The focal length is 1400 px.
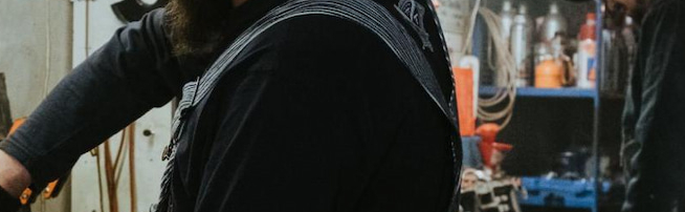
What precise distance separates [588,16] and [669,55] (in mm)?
2243

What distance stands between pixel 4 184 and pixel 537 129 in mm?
4000

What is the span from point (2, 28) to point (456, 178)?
2764mm

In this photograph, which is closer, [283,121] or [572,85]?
[283,121]

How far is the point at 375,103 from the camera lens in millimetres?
1316

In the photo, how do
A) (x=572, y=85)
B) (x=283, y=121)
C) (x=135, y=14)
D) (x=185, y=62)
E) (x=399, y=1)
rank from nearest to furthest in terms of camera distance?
(x=283, y=121)
(x=399, y=1)
(x=185, y=62)
(x=135, y=14)
(x=572, y=85)

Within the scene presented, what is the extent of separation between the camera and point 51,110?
78.4 inches

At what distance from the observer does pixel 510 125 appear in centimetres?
561

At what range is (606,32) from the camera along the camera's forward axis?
559cm

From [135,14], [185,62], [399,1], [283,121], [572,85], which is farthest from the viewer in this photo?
[572,85]

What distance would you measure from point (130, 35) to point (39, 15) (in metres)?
2.16

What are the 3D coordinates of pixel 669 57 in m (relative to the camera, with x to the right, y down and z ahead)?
(0.77, -0.11, 3.37)

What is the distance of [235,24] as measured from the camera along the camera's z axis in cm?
146

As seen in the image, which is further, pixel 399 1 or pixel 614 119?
pixel 614 119

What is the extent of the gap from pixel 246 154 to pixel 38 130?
0.81 m

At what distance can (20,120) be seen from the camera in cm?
390

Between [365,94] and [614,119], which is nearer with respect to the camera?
[365,94]

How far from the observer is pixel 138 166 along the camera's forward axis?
4.19 m

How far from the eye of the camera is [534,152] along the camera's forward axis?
5.73m

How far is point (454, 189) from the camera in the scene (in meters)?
1.47

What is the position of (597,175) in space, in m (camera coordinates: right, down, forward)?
(0.97, 0.27, 5.39)

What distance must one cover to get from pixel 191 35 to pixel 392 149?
0.35 m

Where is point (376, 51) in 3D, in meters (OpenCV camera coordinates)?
(0.03, -0.05, 1.34)
